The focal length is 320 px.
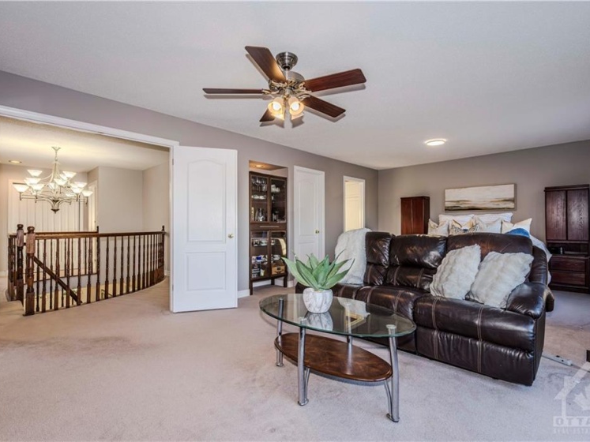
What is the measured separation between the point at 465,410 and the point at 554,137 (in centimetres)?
494

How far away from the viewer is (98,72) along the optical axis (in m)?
2.87

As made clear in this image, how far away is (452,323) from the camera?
7.35ft

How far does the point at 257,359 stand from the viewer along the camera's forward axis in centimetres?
253

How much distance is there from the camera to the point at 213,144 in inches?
176

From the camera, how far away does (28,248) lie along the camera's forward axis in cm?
408

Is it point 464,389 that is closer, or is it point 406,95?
point 464,389

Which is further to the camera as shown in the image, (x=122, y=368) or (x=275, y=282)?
(x=275, y=282)

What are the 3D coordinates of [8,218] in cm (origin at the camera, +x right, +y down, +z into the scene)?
(-621, -6, 704)

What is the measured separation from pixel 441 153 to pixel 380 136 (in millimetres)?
1807

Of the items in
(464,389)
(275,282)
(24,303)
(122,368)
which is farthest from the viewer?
(275,282)

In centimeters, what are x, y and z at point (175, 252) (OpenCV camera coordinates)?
(-147, 39, 395)

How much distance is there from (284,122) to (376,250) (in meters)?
2.11

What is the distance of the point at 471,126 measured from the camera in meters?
4.25

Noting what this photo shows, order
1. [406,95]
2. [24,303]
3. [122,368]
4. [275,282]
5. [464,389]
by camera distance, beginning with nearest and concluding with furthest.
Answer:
1. [464,389]
2. [122,368]
3. [406,95]
4. [24,303]
5. [275,282]

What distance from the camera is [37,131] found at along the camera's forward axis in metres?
4.71

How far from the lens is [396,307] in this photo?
8.42 ft

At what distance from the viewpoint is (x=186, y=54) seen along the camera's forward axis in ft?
8.32

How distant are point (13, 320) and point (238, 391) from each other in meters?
3.25

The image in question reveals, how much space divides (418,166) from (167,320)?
5.86 m

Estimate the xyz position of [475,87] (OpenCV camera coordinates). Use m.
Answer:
(1.77, -1.30, 3.04)

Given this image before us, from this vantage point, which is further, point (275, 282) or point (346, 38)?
point (275, 282)

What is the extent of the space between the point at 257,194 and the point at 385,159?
284cm
